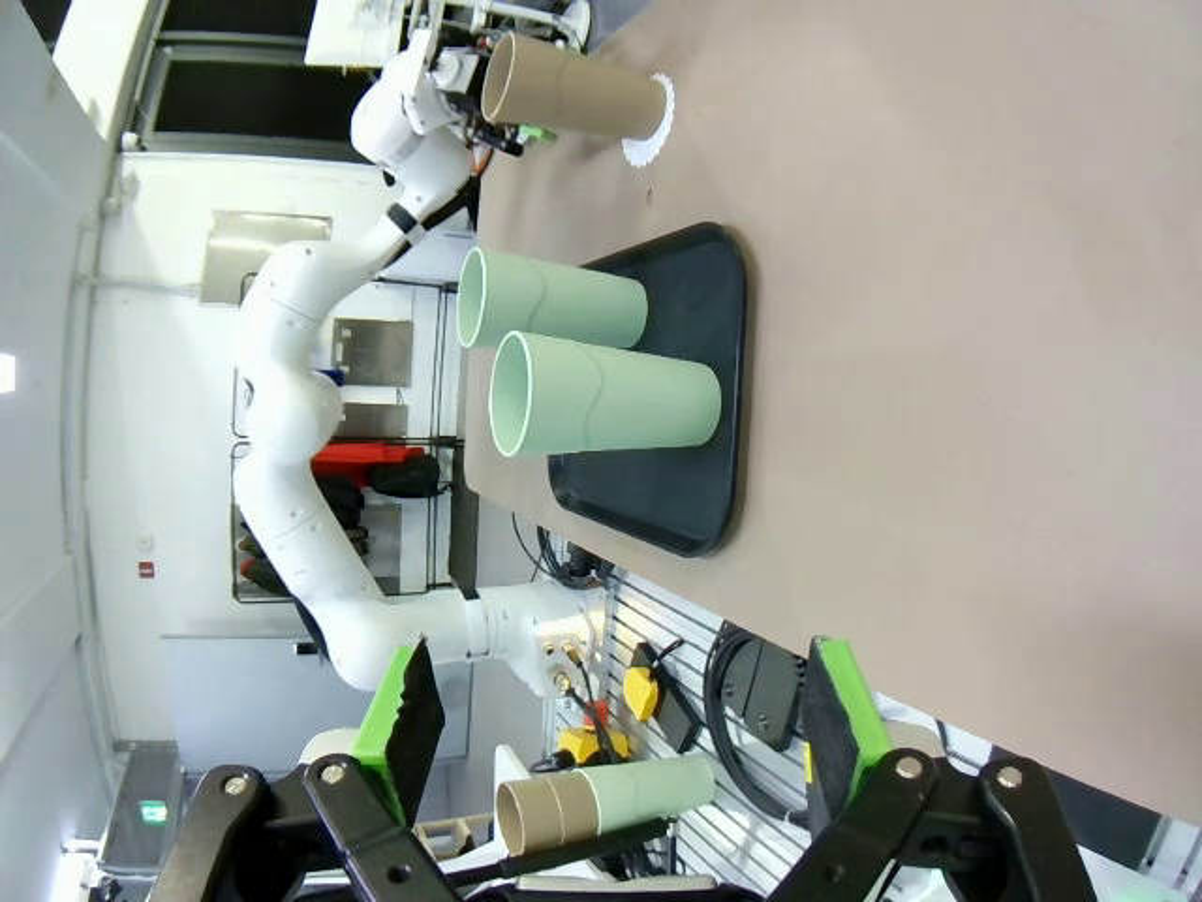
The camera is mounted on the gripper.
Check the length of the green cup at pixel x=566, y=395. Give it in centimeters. 17.2 cm
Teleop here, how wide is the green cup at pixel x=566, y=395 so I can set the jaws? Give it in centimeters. 7.0 cm
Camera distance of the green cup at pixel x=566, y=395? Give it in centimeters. 44.1 cm
